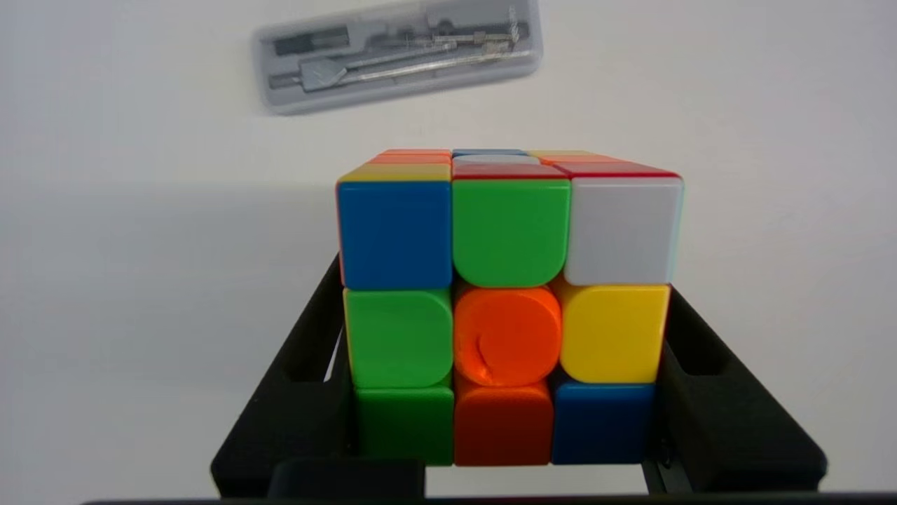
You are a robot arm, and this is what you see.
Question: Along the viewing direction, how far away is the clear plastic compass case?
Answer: The camera sees the clear plastic compass case at a depth of 20.2 centimeters.

